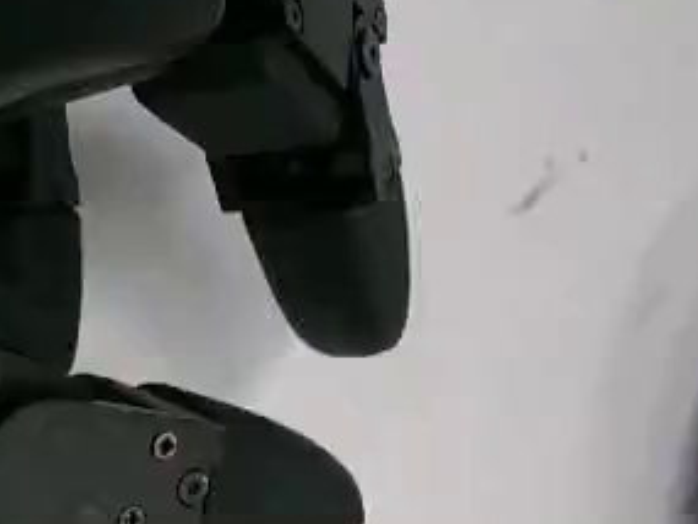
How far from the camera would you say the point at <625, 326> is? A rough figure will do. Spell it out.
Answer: ten inches
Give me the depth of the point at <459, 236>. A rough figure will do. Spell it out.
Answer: nine inches
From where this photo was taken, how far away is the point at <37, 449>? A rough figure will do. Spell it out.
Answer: four inches
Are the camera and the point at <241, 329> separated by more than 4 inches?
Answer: yes
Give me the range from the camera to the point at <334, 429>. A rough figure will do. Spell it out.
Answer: eight inches
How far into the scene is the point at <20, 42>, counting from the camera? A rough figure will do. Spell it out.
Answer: three inches
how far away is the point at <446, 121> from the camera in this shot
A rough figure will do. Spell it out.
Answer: nine inches
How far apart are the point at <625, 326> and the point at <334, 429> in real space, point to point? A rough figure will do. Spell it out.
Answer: three inches
